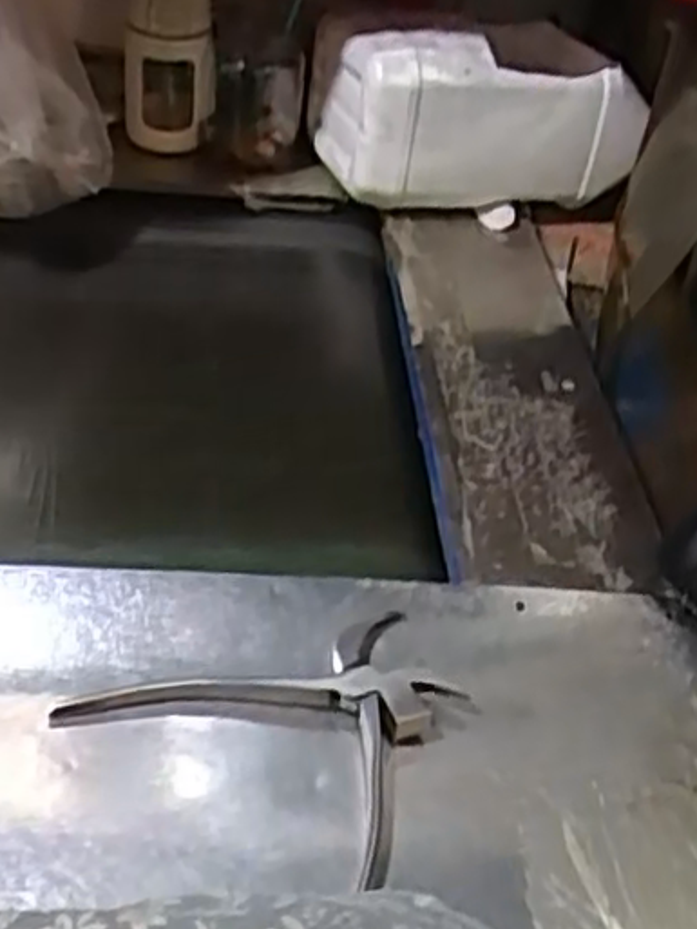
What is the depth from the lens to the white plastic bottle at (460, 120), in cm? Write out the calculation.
Edge pixels: (319, 118), (649, 118)
Actual span across the view: about 27.5 cm
Span in the image = 649 - 319 = 330 px
Focal length: about 1130 px
Depth = focal length * actual span / span in the image = 1130 * 27.5 / 330 = 94.2 cm
